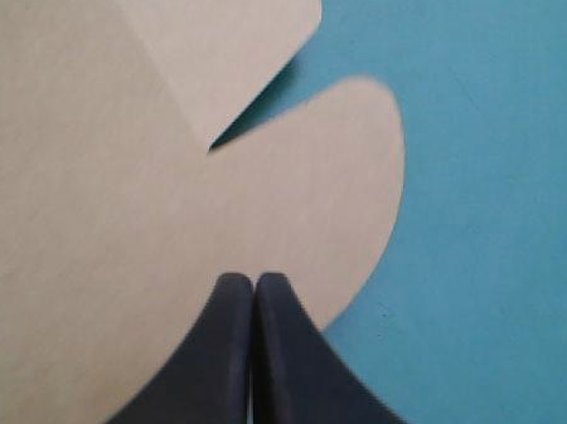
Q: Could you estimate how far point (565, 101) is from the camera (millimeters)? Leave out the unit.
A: 392
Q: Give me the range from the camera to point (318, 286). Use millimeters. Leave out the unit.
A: 321
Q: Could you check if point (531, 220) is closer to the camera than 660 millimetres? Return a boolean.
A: True
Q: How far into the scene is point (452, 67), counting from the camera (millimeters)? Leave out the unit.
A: 382
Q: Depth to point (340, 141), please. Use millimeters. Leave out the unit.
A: 349
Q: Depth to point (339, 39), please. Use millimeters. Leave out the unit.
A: 371
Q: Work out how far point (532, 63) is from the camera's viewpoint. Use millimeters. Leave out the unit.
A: 395
